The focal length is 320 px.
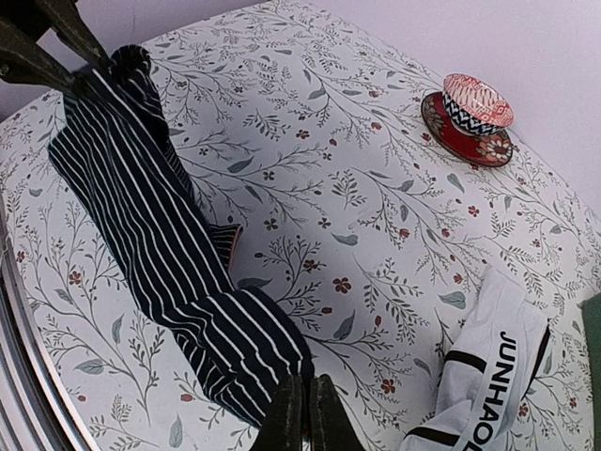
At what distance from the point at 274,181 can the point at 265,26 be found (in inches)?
15.32

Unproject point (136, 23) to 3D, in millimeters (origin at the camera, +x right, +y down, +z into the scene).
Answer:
(-334, -403, 497)

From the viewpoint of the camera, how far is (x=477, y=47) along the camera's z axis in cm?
42.6

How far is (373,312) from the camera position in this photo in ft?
0.938

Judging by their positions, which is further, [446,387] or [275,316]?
[446,387]

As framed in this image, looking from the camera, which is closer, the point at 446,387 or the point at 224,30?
the point at 446,387

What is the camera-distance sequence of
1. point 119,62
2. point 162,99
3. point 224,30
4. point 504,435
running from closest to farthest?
point 119,62
point 504,435
point 162,99
point 224,30

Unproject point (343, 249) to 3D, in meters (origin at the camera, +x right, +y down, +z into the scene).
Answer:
(0.041, 0.026, 0.316)

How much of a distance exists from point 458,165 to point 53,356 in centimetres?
52.6

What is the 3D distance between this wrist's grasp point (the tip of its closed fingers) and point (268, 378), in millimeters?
16

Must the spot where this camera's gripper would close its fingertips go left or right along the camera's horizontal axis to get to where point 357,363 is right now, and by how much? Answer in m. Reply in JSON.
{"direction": "right", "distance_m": 0.047}

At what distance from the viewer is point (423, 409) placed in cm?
24.2

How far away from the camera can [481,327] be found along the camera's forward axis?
10.40 inches

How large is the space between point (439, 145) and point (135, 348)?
44.0 cm

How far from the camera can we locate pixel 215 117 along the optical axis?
0.394 meters

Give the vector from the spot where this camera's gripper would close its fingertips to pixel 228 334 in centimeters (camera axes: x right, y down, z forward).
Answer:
(-3.0, -0.9, 2.5)

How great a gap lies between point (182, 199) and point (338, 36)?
1.778ft

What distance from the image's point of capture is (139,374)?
0.767ft

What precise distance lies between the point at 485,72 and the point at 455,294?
39.0 cm

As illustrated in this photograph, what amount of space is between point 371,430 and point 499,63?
1.793ft

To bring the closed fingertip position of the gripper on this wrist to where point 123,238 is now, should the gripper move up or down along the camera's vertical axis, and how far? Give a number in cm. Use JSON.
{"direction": "up", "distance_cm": 4.4}

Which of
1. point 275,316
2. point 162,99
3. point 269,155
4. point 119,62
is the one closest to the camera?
point 275,316

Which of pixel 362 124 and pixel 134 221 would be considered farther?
pixel 362 124

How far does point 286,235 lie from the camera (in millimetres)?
318

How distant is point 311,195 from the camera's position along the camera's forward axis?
0.345m

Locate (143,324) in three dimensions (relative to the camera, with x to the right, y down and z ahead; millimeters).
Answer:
(-145, 92, 257)

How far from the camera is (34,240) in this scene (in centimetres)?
27.9
